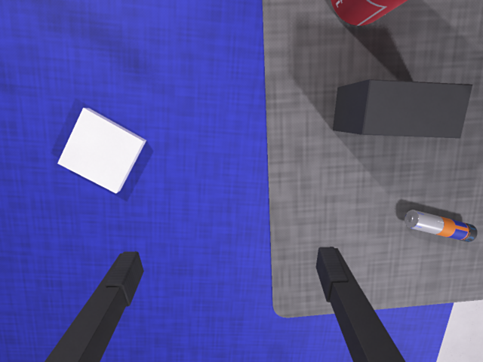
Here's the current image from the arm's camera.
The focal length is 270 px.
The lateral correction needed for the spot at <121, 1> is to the left.
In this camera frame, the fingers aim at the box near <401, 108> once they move up.
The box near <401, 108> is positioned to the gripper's right.
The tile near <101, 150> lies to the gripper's left.
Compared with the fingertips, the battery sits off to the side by 197mm to the right.
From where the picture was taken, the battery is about 259mm away.
